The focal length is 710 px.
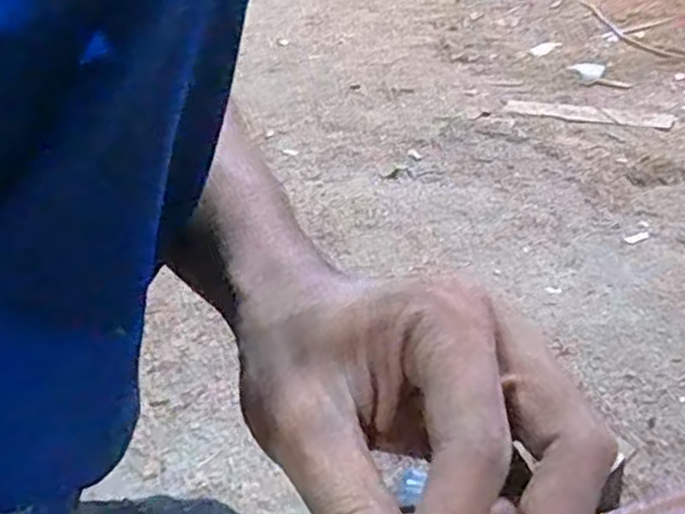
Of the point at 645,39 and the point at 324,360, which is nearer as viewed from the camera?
the point at 324,360

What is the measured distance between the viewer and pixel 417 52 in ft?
6.50

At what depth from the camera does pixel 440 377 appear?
177 millimetres

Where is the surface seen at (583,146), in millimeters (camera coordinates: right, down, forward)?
(400, -184, 1123)

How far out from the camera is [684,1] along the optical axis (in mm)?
1889

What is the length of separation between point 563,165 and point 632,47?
940 millimetres

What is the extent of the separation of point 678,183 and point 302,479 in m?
0.95

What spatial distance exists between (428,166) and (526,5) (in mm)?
1536

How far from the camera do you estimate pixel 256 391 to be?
0.21 m

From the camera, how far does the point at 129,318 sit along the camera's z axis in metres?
0.28

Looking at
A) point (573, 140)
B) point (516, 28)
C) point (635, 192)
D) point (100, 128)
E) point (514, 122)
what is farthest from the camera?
point (516, 28)

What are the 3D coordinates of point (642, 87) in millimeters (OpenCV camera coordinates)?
(683, -389, 1521)

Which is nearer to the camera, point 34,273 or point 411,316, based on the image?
point 411,316

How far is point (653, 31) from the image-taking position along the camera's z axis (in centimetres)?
180.8

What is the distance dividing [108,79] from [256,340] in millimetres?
87

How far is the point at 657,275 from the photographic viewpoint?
68.2cm

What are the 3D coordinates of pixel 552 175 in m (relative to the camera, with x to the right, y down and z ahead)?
(0.310, -0.120, 1.008)

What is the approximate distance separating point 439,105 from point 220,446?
3.418 feet

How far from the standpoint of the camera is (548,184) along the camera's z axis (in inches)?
38.69

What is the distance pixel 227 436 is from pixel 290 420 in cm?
33.8

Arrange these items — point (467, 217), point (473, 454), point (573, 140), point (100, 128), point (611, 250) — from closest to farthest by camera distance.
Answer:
1. point (473, 454)
2. point (100, 128)
3. point (611, 250)
4. point (467, 217)
5. point (573, 140)

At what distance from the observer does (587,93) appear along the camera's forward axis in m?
1.46

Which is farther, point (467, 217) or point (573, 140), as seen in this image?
point (573, 140)
